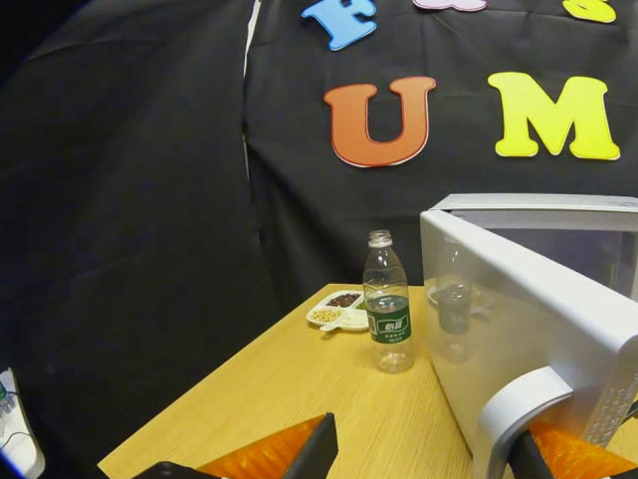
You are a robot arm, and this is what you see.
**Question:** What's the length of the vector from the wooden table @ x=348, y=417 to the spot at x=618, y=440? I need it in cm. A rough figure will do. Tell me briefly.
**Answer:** Somewhere around 33 centimetres.

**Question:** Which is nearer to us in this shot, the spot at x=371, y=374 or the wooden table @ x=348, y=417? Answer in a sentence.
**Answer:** The wooden table @ x=348, y=417 is nearer.

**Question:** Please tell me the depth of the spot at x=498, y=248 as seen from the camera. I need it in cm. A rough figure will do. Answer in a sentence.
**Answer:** It's about 18 centimetres away.

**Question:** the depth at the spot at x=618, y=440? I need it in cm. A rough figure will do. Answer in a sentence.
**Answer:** It's about 15 centimetres away.

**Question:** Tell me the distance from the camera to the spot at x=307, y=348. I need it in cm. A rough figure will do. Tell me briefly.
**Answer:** 54 centimetres or so.

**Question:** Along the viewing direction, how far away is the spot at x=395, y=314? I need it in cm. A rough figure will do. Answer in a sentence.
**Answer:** The depth is 41 centimetres.

